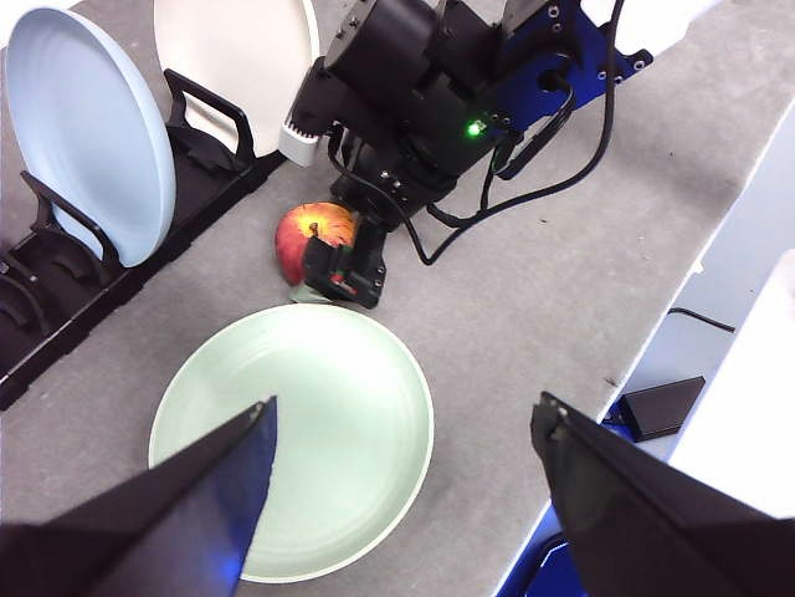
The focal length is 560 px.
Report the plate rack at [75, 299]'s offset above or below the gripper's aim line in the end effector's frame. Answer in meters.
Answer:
down 0.096
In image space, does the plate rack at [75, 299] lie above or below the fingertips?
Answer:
above
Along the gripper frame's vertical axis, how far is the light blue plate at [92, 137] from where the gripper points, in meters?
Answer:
up 0.033
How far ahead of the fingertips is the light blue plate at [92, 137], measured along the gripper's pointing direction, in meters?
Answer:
0.367
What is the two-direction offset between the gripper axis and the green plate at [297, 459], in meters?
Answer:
left 0.080; down 0.182
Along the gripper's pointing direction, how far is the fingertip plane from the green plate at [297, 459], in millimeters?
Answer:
230
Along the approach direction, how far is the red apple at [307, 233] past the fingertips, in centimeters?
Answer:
32.1
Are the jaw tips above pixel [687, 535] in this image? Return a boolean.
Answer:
true
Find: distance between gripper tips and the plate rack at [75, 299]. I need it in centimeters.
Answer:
44.7
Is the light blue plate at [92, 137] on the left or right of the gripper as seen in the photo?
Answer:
left
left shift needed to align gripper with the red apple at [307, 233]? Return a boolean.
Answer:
true
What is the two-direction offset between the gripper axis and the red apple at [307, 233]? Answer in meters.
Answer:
left 0.079; down 0.035
